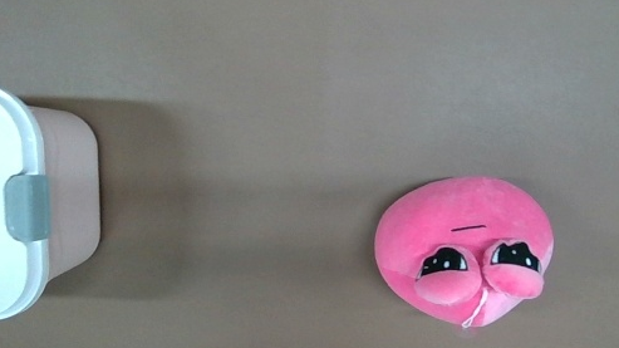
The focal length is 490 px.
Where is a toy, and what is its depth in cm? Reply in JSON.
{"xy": [463, 249], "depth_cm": 45.1}
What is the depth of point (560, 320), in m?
0.61
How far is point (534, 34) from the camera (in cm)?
57.1
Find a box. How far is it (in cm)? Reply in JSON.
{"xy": [28, 206], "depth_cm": 47.0}
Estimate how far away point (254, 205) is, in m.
0.62
